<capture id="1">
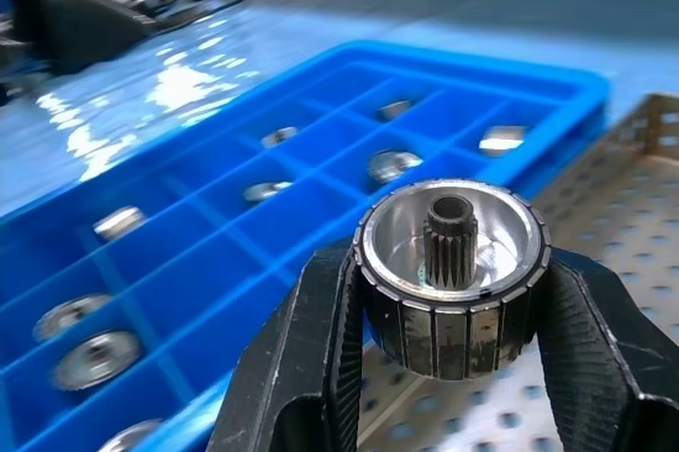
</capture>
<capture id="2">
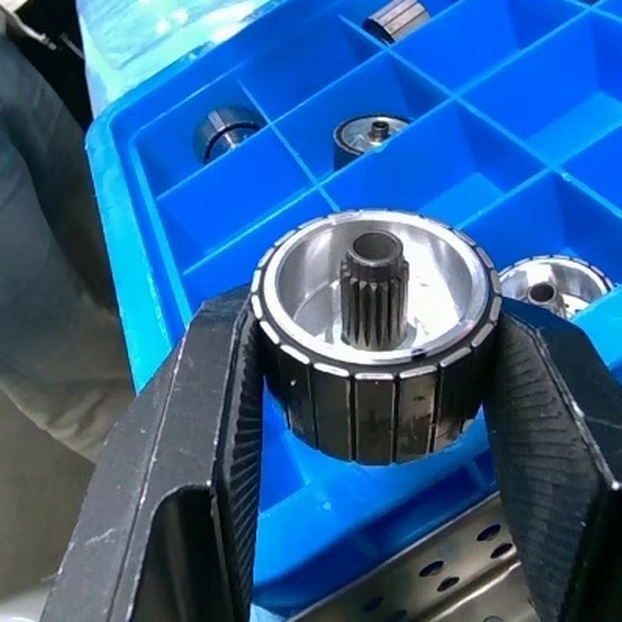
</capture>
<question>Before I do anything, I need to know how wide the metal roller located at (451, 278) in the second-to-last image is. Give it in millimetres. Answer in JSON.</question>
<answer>{"result_mm": 29}</answer>
